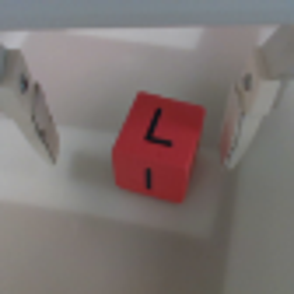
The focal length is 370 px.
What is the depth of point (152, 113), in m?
0.166
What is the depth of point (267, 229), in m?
0.174
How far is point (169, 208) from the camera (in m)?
0.180
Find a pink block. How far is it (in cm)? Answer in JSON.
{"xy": [159, 145], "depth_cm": 15.8}
